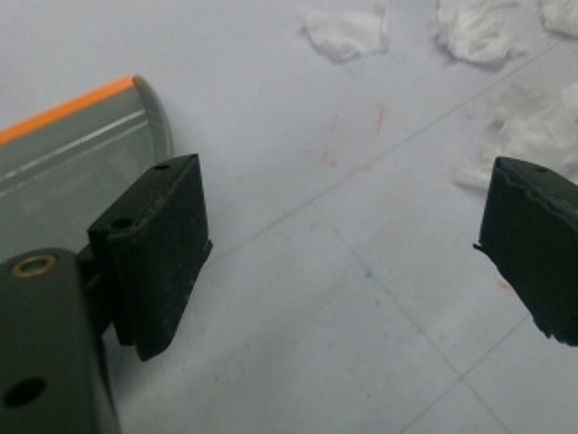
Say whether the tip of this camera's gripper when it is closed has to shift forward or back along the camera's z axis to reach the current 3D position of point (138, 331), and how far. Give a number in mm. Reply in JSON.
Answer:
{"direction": "back", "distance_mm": 26}

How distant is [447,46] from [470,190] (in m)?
0.099

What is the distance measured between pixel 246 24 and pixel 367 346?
0.202m

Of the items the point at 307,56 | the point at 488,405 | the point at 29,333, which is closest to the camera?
the point at 29,333

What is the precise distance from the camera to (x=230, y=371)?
0.477 ft

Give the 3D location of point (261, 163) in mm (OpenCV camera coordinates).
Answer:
(-13, -26, 191)

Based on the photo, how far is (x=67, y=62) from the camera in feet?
0.785

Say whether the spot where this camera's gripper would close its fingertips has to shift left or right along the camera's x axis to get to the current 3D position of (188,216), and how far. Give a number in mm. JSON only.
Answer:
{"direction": "left", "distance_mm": 38}

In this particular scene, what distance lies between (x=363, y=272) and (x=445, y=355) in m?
0.044

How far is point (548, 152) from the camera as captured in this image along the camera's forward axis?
15.7cm

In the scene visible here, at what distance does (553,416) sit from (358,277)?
0.270 feet

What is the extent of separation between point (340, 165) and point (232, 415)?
0.114 m

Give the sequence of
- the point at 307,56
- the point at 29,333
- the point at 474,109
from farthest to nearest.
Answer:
the point at 307,56, the point at 474,109, the point at 29,333

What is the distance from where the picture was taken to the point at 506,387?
0.132 m

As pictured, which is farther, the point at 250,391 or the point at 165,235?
the point at 250,391

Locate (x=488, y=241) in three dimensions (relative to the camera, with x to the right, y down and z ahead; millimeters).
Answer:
(54, 7, 102)

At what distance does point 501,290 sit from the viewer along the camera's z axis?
149 millimetres

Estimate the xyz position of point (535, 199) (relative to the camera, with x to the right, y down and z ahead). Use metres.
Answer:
(0.055, -0.004, 0.082)

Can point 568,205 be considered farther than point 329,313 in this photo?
No

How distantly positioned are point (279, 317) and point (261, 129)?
0.318 ft

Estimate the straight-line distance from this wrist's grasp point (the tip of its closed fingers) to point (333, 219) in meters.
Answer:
0.066

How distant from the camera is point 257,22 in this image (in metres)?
0.245

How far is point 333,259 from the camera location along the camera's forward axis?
163 millimetres

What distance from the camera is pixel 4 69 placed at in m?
0.240

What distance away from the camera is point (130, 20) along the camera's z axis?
10.07 inches

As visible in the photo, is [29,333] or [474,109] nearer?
[29,333]

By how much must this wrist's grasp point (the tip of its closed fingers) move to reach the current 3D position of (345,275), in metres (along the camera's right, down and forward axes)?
(0.010, 0.029, 0.052)
